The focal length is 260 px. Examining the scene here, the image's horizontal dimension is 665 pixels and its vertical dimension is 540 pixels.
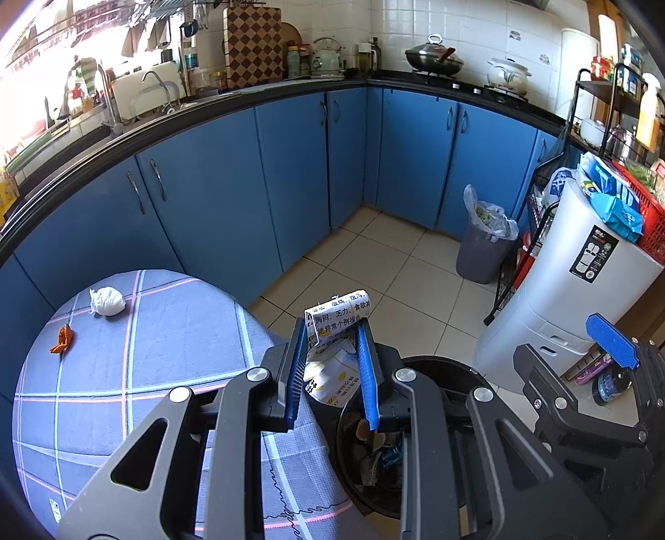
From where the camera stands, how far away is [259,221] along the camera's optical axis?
86.2 cm

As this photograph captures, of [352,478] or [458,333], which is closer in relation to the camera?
[352,478]

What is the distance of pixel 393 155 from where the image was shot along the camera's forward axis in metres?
1.206

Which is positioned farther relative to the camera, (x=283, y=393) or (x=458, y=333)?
(x=458, y=333)

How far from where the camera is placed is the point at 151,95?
62.2 cm

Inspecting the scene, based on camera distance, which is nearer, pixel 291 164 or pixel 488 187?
pixel 291 164

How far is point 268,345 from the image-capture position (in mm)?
256

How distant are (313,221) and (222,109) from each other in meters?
0.671

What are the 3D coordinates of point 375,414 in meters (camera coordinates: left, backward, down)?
(-0.013, -0.067, 0.044)

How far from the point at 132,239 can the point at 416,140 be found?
120.1 centimetres

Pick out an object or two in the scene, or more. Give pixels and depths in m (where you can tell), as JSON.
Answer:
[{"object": "blue checked tablecloth", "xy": [166, 332], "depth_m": 0.261}, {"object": "white crumpled tissue ball", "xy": [107, 302]}, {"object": "crumpled printed paper leaflet", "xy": [338, 312], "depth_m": 0.108}, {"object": "orange scrap", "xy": [62, 339]}, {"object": "black trash bin", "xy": [449, 370], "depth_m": 0.309}]

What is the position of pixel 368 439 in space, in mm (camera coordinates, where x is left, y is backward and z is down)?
(-69, -394, 318)

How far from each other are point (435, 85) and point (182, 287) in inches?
50.18

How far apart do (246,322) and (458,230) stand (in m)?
1.276

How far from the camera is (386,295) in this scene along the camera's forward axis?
1.071m

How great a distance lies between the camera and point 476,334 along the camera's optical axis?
2.983ft

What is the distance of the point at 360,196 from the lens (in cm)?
145.2

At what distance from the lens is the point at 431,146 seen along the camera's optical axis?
105.7cm
